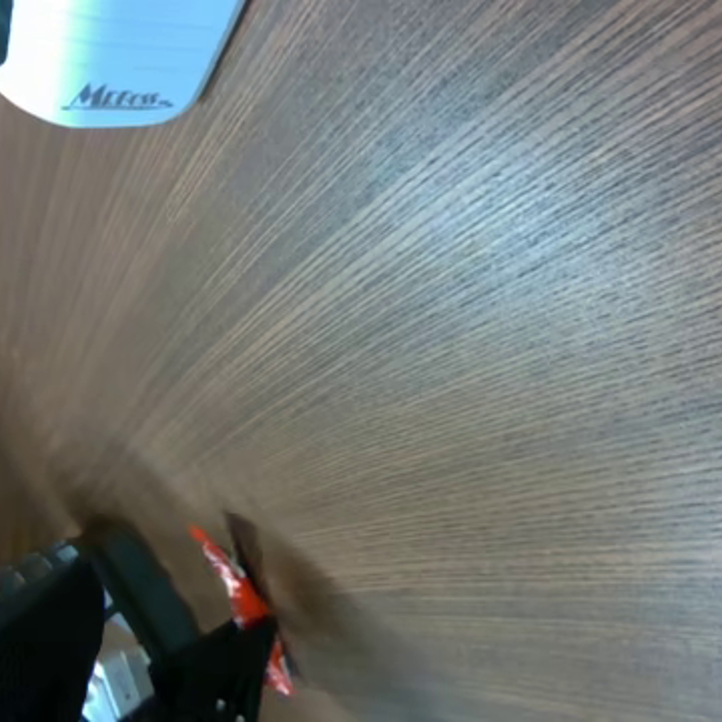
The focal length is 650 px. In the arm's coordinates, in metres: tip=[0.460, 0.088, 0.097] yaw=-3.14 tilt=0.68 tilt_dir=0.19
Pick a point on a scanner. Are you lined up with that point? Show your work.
Scanner: pixel (83, 49)
Where the gripper would land if it went straight down: (679, 327)
Offset right in the picture ≈ -0.175 m
Offset up in the picture ≈ 0.058 m
Picture right, in the arm's axes = (cos(yaw), sin(yaw)) = (cos(-3.14), sin(-3.14)) = (-1.000, -0.002)
Picture up, in the arm's axes = (-sin(yaw), cos(yaw)) = (0.002, -1.000)
Move = offset right * picture right + offset up * picture up = -0.175 * (-1.000, -0.002) + 0.058 * (0.002, -1.000) = (0.175, -0.058) m
Goal = tip + move = (0.460, 0.088) + (0.175, -0.058) = (0.635, 0.030) m
Distance to move = sqrt(0.175^2 + (-0.058)^2) = 0.184 m
Lined up (within 0.02 m)? 0.184 >= 0.02, so no
